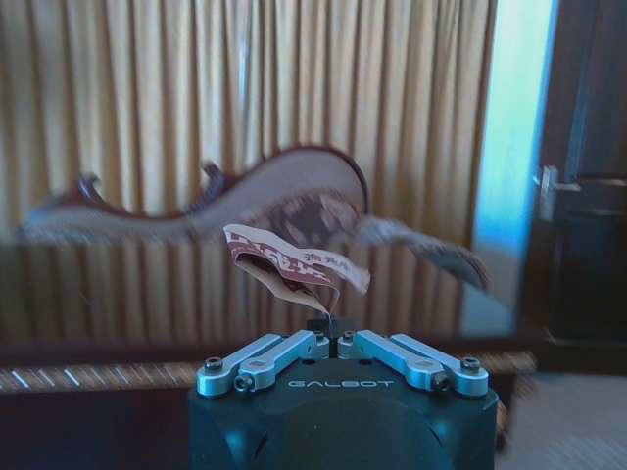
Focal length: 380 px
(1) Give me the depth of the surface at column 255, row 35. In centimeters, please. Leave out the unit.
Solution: 228.6
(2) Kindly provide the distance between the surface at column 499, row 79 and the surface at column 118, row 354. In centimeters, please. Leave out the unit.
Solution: 230.5
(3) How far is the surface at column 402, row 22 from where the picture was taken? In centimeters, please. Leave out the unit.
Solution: 242.2
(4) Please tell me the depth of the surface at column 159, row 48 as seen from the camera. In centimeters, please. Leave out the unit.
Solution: 221.7
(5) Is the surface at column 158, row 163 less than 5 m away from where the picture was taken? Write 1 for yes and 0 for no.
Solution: 1
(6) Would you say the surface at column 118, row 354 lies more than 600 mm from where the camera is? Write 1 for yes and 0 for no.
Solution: 0
